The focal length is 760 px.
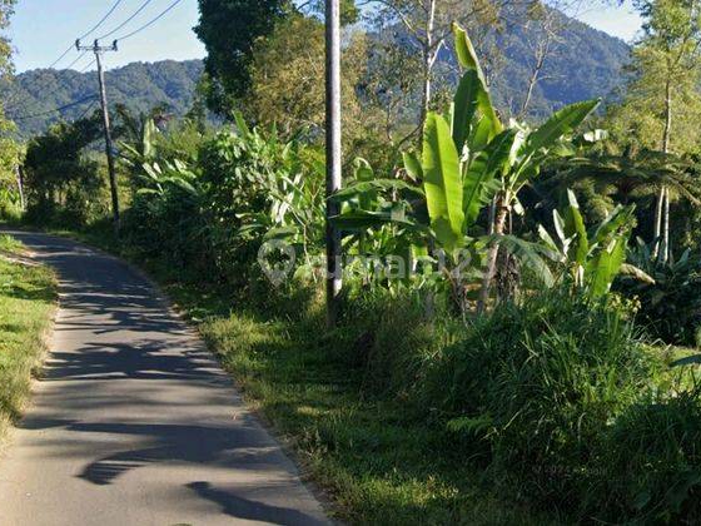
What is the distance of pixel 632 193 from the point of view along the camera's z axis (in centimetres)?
2441

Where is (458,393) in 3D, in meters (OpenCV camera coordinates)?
(0.91, 1.10, 6.36)

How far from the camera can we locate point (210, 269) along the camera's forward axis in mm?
16395

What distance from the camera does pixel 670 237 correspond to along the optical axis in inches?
1156

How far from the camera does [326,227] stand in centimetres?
1075

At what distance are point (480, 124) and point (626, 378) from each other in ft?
12.0

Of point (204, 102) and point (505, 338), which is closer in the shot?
point (505, 338)

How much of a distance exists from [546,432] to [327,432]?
2004mm

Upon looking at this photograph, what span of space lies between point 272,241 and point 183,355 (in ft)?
9.20

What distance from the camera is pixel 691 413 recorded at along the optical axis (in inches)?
176

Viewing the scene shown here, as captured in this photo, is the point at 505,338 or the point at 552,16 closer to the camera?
the point at 505,338

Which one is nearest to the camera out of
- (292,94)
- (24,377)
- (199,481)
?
(199,481)

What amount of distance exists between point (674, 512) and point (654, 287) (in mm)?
8958

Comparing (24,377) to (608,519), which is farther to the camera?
(24,377)

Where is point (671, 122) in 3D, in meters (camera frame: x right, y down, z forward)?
(12.43, -5.45, 28.94)

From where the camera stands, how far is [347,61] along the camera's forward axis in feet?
84.7

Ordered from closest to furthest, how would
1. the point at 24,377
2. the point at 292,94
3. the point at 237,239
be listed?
the point at 24,377
the point at 237,239
the point at 292,94

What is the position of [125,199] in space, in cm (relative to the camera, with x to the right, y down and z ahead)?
(-1090, -307, 3721)

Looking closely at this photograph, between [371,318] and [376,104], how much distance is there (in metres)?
18.3

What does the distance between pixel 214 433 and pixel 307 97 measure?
19.5 metres

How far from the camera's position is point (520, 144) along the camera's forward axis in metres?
8.20

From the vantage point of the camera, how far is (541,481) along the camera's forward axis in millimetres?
5149

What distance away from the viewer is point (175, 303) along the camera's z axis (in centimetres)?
1481
